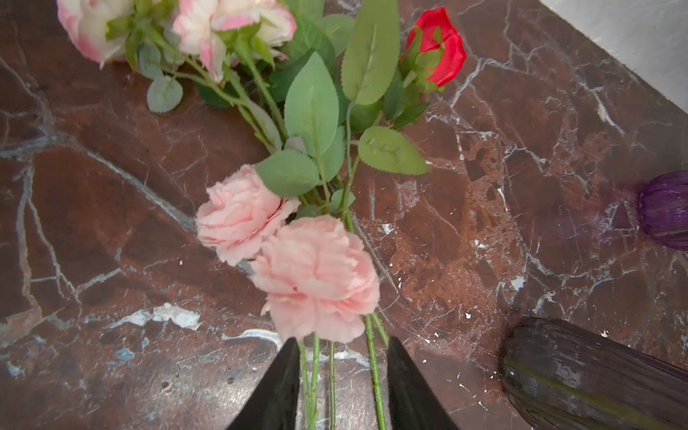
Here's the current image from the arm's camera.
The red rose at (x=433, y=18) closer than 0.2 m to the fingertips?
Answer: Nope
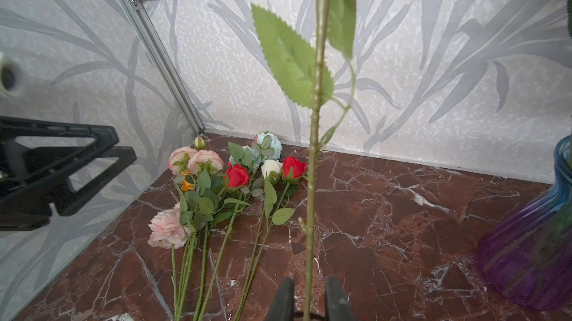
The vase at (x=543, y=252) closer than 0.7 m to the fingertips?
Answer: Yep
